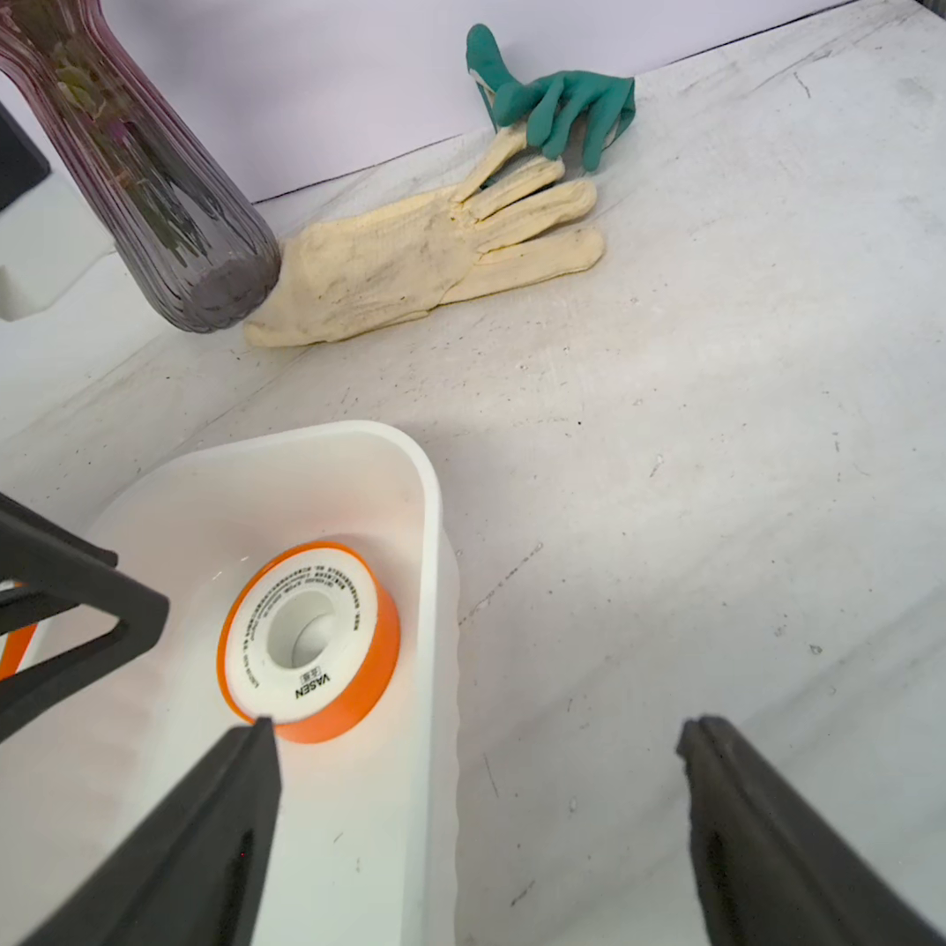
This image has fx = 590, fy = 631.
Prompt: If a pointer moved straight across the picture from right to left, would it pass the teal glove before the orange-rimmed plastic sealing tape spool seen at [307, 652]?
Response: yes

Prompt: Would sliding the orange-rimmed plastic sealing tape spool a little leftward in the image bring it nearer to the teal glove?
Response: no

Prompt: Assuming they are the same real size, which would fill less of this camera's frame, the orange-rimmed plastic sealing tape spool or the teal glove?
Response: the teal glove

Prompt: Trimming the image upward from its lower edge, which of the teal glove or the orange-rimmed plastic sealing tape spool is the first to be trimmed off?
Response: the orange-rimmed plastic sealing tape spool

